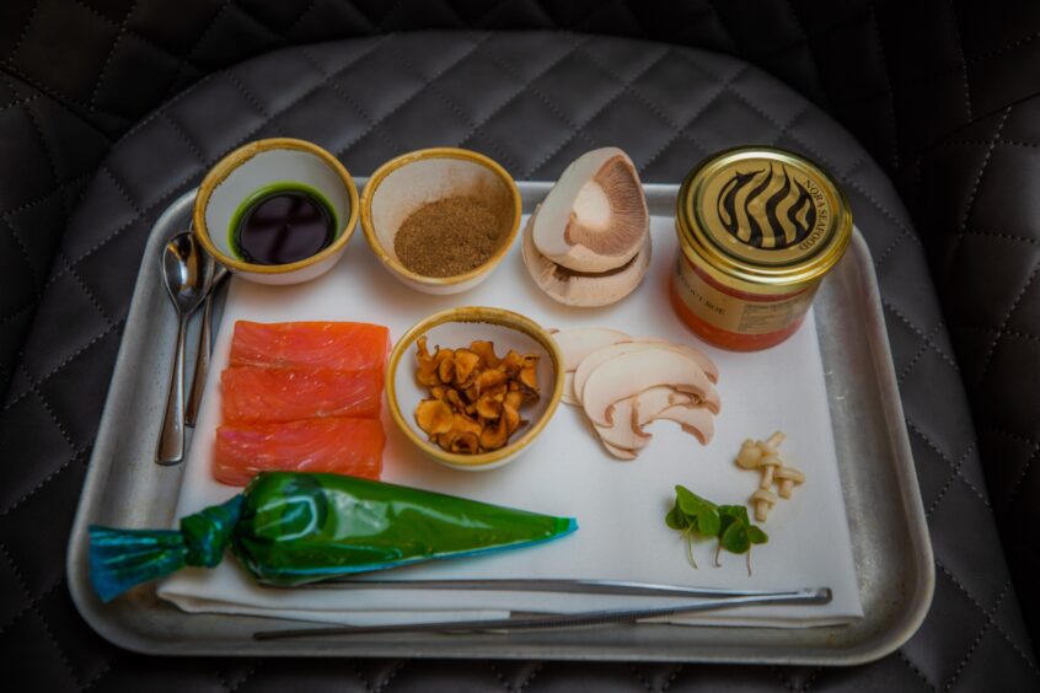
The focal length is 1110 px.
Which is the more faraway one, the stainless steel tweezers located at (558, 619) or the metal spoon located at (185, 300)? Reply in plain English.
Between the stainless steel tweezers located at (558, 619) and the metal spoon located at (185, 300), the one lying at greater depth is the metal spoon.
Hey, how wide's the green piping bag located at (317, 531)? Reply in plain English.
For the green piping bag located at (317, 531), the width is 4 centimetres.
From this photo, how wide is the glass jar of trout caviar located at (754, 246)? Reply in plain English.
The breadth of the glass jar of trout caviar located at (754, 246) is about 7 centimetres.
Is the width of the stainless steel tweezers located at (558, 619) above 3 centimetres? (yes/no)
no
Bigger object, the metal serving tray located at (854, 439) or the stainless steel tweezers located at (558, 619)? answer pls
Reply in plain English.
Comparing the metal serving tray located at (854, 439) and the stainless steel tweezers located at (558, 619), the one that measures more along its longest axis is the metal serving tray.
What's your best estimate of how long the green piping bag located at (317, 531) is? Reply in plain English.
At full length, the green piping bag located at (317, 531) measures close to 19 centimetres.
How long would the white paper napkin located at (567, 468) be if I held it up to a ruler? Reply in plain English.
The estimate for the length of the white paper napkin located at (567, 468) is 27 centimetres.
